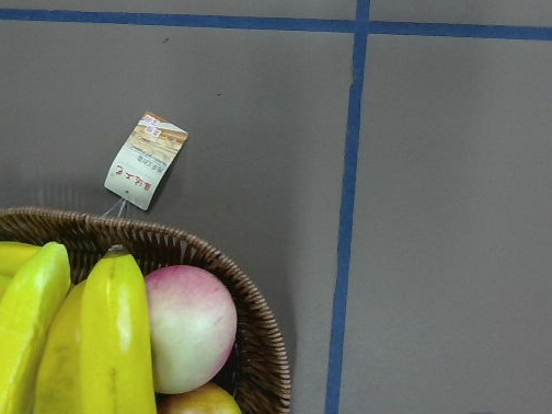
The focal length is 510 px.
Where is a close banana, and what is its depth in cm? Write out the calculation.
Position in the image: (114, 345)
Opposite edges: (81, 333), (149, 329)
Size in pixels = √((149 − 81)² + (333 − 329)²) = 68 px
Physical size ≈ 3.9 cm
Distance from the camera = focal length × physical size / size in pixels = 510 × 3.9 / 68 = 29.2 cm
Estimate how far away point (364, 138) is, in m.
0.39
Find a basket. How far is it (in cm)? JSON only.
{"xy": [255, 375], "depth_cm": 37.6}
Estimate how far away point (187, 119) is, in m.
0.42
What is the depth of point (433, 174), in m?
0.38
